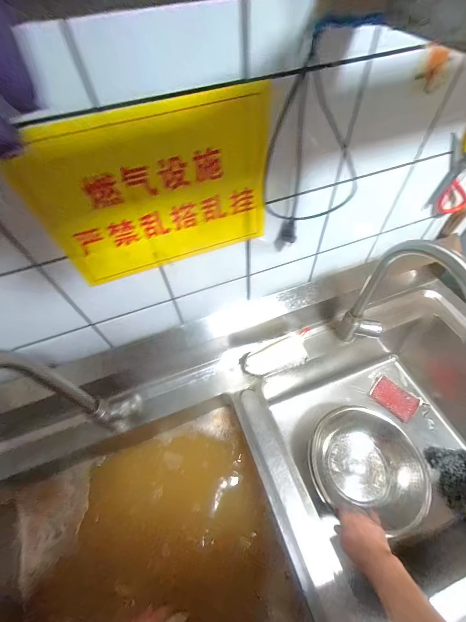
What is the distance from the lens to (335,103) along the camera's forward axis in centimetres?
32.9

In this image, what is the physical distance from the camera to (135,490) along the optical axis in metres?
0.592

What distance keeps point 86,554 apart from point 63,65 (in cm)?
76.7

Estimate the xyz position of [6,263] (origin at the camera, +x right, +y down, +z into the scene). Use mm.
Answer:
(-331, -70, 392)

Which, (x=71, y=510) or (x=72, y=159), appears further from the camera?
(x=71, y=510)

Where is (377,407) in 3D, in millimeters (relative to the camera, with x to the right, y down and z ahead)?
(424, 281, 786)

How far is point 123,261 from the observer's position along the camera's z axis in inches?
15.77

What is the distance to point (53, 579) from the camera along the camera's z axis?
20.05 inches

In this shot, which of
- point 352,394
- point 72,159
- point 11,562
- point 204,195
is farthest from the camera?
point 352,394

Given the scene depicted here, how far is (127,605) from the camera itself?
1.603ft

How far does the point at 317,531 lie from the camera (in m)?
0.444

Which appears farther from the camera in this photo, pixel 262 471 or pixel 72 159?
pixel 262 471

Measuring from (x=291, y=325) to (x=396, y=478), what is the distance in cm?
43.4

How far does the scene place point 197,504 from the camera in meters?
0.574

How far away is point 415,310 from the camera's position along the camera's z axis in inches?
26.49

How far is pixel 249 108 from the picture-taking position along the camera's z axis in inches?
11.82

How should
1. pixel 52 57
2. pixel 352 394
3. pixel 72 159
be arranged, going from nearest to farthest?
1. pixel 52 57
2. pixel 72 159
3. pixel 352 394

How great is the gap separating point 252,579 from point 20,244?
27.08 inches

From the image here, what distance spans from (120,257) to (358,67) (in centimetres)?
37.6

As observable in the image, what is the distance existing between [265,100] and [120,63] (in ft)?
0.485

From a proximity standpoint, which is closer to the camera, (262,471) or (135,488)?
(262,471)

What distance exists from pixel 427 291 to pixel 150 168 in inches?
28.37

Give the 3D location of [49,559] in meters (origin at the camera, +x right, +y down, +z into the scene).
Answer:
(-0.355, 0.479, 0.519)
